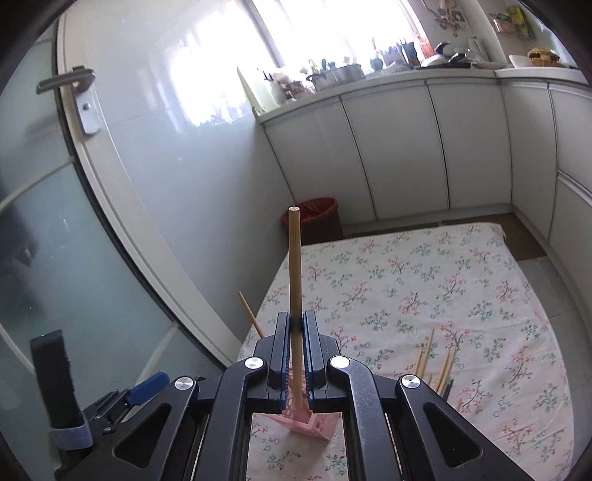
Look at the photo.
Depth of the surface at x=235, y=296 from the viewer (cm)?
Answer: 63cm
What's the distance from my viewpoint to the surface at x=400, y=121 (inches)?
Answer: 29in
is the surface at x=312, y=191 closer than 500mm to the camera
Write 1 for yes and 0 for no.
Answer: 0
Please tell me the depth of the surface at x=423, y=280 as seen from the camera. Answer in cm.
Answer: 42cm
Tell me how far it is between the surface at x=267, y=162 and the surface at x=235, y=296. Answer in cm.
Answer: 57cm
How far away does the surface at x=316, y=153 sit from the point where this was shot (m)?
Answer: 0.92m
